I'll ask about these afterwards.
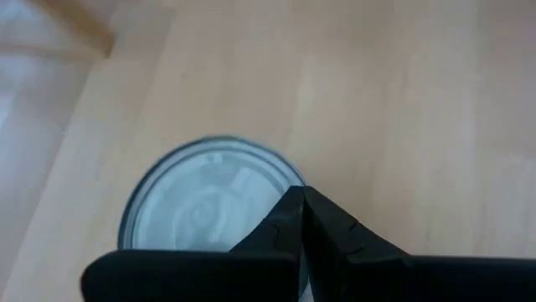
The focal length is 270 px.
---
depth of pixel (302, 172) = 5 inches
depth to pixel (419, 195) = 5 inches
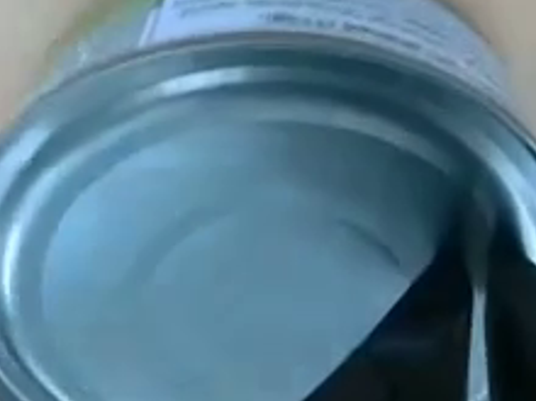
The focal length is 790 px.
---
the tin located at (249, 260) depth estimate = 4 inches
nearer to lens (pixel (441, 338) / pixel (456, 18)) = Pixel (441, 338)
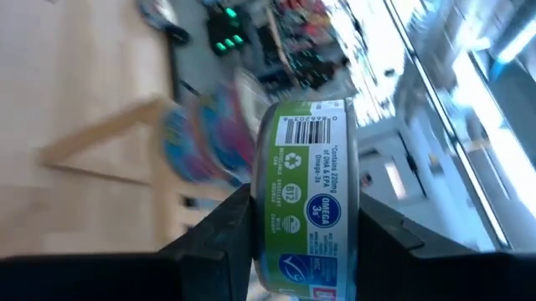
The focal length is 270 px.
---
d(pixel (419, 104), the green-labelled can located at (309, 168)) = 169 inches
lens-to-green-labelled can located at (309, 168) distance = 3 inches
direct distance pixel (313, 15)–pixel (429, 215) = 122 inches
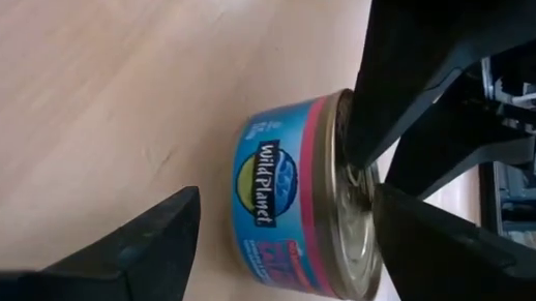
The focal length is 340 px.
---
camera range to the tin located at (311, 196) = 5 inches
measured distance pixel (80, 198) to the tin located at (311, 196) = 3 inches
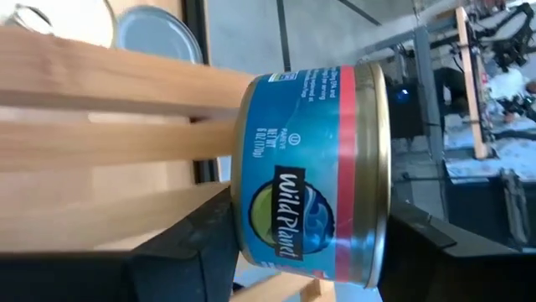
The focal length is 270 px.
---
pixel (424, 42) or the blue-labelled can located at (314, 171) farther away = Pixel (424, 42)
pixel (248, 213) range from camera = 3 inches
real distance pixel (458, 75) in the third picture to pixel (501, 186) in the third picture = 52 inches
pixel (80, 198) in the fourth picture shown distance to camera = 4 inches
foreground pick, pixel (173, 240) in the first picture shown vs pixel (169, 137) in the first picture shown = Pixel (173, 240) in the first picture shown
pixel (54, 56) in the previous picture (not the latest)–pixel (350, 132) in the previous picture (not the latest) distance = 5 inches
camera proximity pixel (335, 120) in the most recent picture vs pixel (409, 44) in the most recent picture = Pixel (335, 120) in the most recent picture
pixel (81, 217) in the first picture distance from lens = 6 inches
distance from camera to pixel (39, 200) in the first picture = 6 inches
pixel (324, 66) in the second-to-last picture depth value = 10 inches
